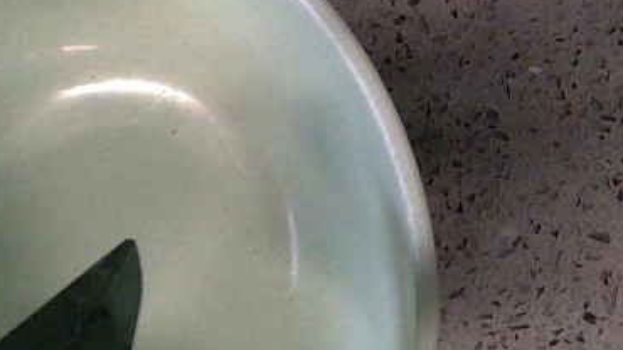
Q1. How would the gripper need to translate, in its own coordinates, for its tips to touch the green bowl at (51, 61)?
A1. Left: 6.4cm, then up: 1.0cm, then forward: 4.6cm.

